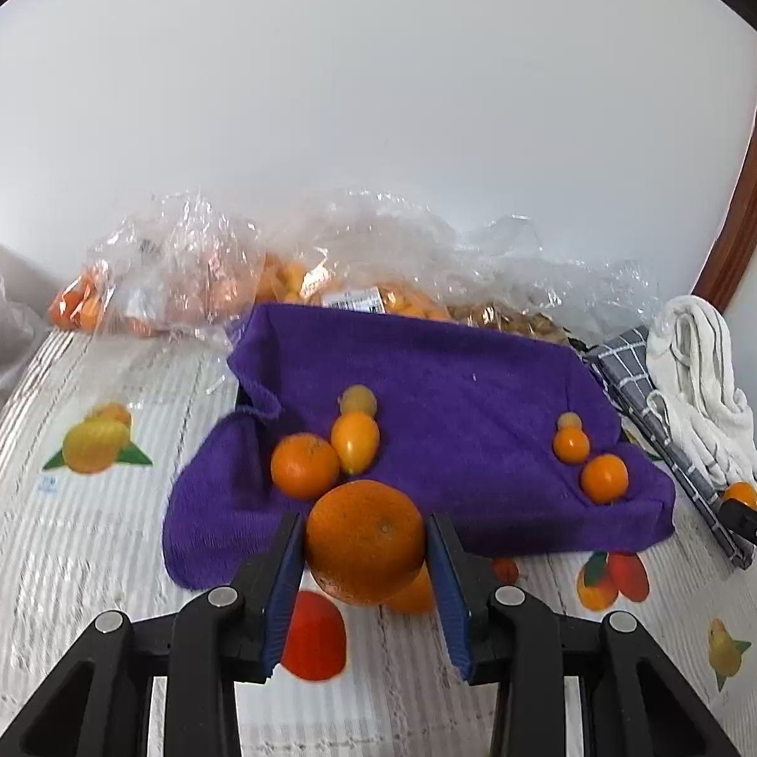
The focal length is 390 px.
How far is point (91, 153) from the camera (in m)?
0.274
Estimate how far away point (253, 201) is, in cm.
36.4
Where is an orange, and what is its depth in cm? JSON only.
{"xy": [365, 543], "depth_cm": 10.6}
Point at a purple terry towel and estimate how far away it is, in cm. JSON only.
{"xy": [471, 403], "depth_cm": 32.6}
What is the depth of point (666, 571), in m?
0.241
